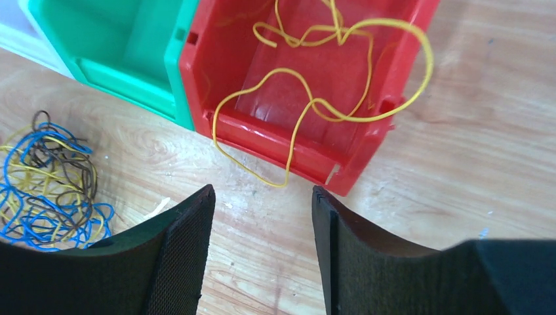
Say the depth of the surface at <122, 167>.

26.8cm

Where along the depth axis is the surface at <172, 247>, counting from the camera?

8.6cm

How far from the camera would you say the surface at <174, 224> is?

9.2cm

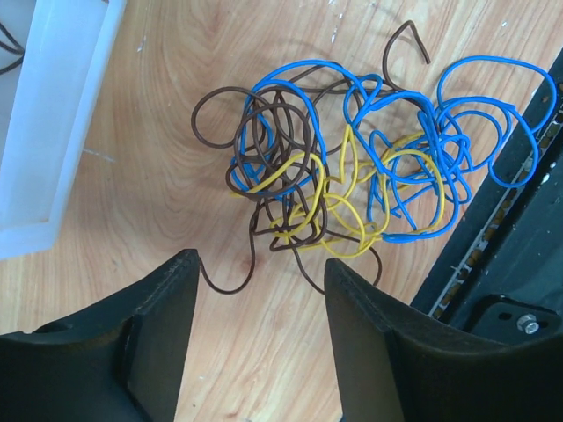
Say the depth of the surface at <486, 260>.

26.1cm

Where along the depth axis is the surface at <245, 154>, counting from the camera?

18.5cm

How far from the camera would you say the surface at <127, 83> is?

16.8cm

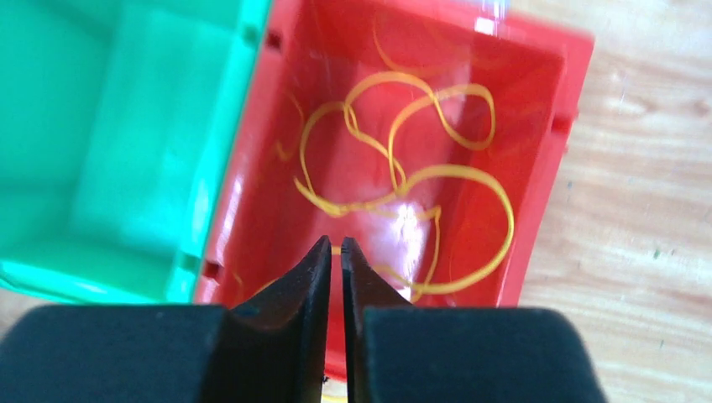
Say the depth of the surface at <448, 273>.

19.1cm

Where along the depth axis is the surface at <270, 21>, counting from the camera?

13.3cm

How far from the camera would you say the surface at <298, 102> is?

17.3cm

